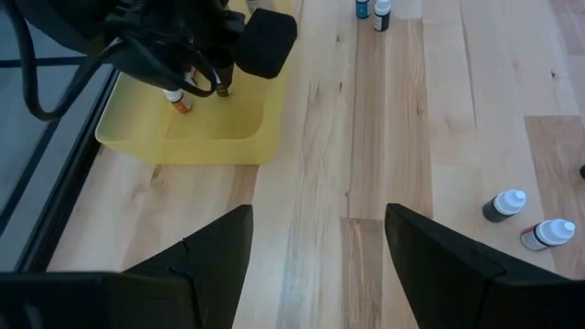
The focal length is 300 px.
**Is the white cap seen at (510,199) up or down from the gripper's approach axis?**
The gripper should go down.

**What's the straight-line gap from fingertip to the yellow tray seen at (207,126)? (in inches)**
11.3 in, roughly.

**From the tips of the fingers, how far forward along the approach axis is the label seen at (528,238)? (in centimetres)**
Approximately 10.5 cm.

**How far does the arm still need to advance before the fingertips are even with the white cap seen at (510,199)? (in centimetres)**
Approximately 10.5 cm.

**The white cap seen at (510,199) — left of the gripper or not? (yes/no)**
no

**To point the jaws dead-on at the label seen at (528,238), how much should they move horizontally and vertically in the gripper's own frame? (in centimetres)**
You'd move 17.7 cm to the right and 7.8 cm down.

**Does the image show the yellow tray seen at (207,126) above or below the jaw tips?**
In the image, the yellow tray seen at (207,126) is above the jaw tips.

